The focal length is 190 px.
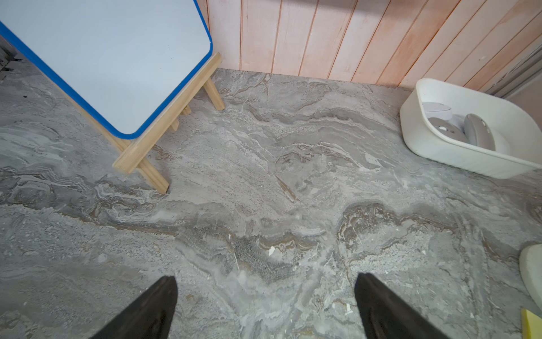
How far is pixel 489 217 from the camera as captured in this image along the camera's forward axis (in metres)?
0.33

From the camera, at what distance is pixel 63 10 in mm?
158

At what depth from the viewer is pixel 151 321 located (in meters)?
0.08

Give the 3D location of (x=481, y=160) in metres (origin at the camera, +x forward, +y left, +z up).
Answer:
(0.341, -0.387, 0.021)

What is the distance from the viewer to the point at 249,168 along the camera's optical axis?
31.6 cm

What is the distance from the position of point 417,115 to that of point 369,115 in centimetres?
8.4

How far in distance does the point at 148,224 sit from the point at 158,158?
0.10 meters

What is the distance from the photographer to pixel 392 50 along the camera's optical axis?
42.4 centimetres

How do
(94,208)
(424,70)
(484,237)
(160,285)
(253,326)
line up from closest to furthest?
1. (160,285)
2. (253,326)
3. (94,208)
4. (484,237)
5. (424,70)

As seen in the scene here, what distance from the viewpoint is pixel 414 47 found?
1.383 ft

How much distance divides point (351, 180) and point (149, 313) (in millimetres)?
322

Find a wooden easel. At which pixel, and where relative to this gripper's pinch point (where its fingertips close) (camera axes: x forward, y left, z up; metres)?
[102, 58], offset (0.091, 0.161, 0.156)

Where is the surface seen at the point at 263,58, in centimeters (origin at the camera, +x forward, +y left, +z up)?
(42.9, 0.7, 24.3)

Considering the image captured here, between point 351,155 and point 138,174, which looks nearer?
point 138,174

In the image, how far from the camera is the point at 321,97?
41.9cm

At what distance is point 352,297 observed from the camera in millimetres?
246

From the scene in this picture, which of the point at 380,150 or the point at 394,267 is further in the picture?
the point at 380,150

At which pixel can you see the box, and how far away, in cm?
[457, 158], 34.8 cm

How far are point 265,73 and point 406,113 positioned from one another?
306 mm
